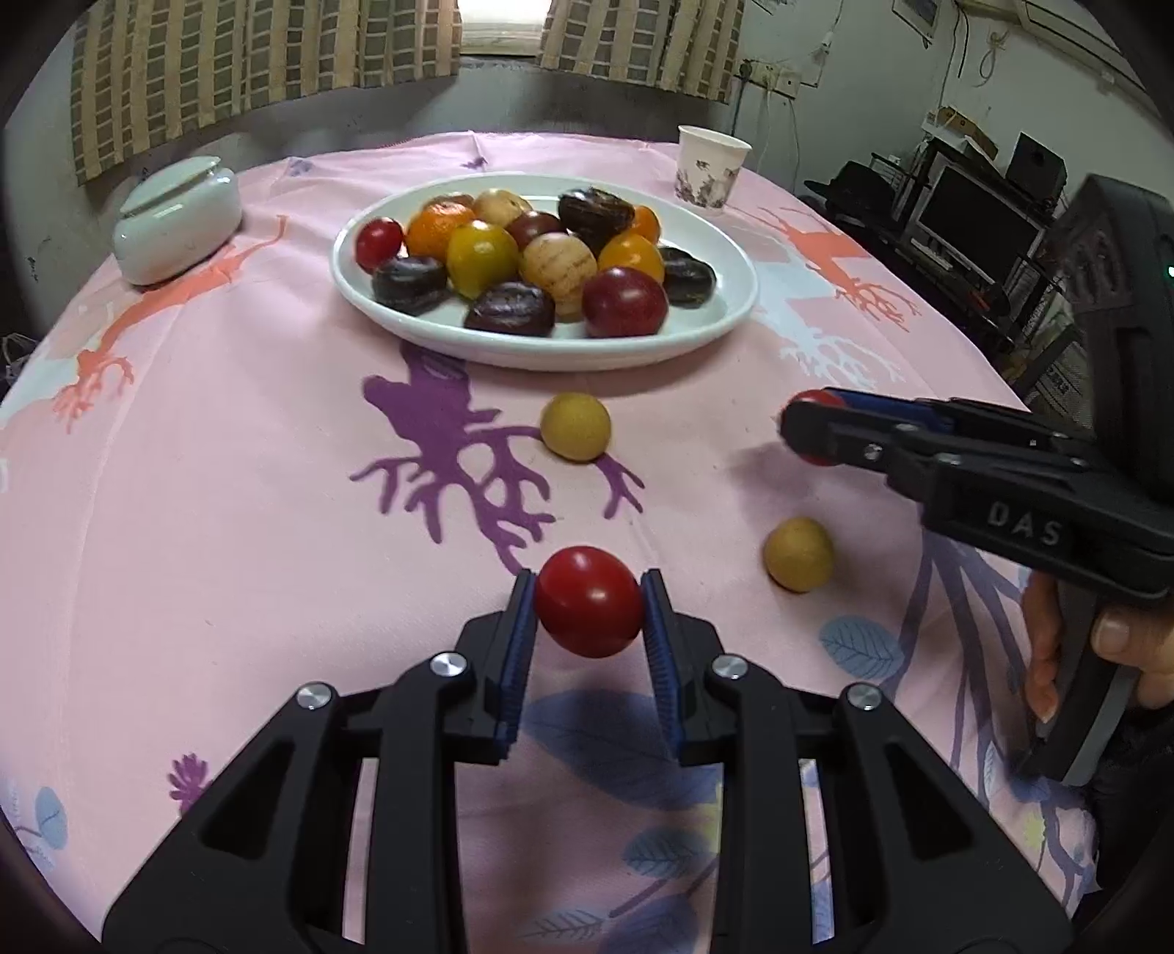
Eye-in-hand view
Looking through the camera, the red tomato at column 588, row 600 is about 10.3 cm away.
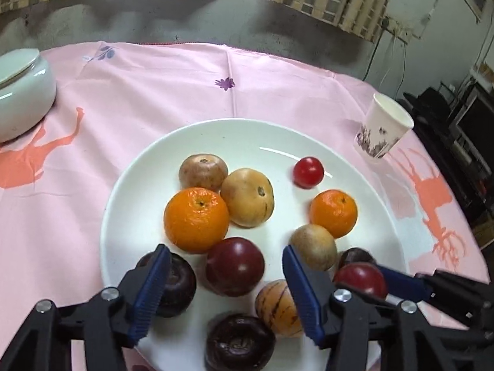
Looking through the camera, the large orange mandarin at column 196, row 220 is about 15.1 cm away.
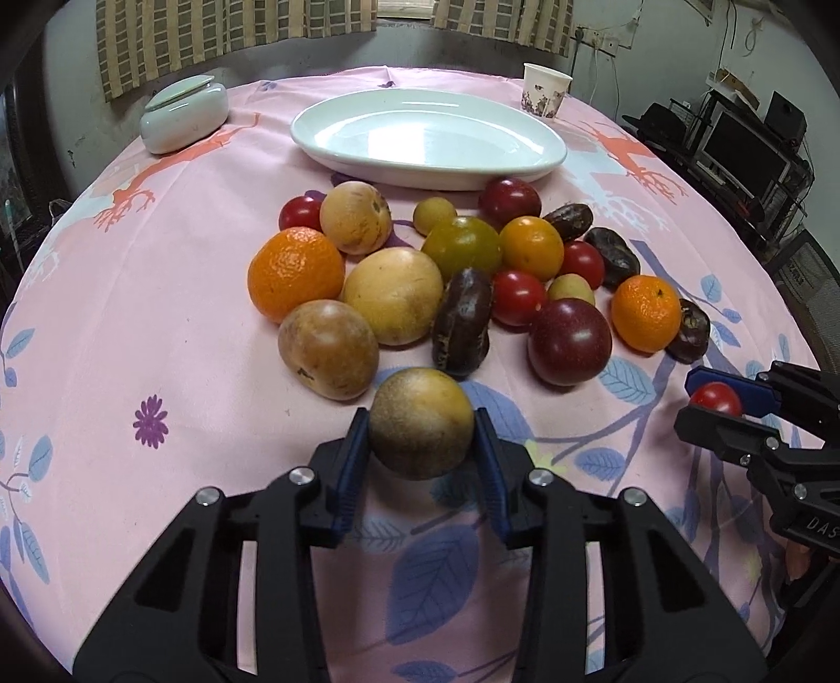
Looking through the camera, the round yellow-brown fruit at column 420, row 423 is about 9.9 cm away.
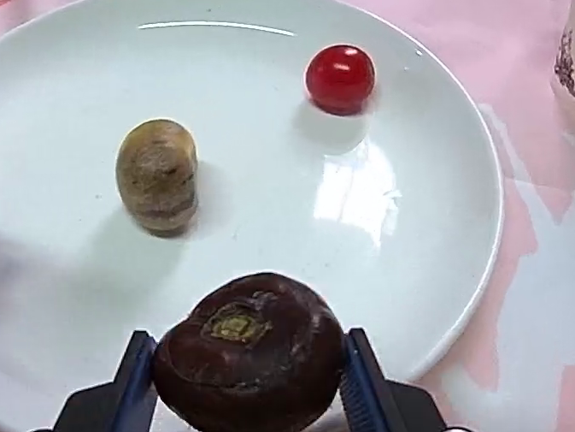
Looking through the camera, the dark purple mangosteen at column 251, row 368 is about 10.1 cm away.
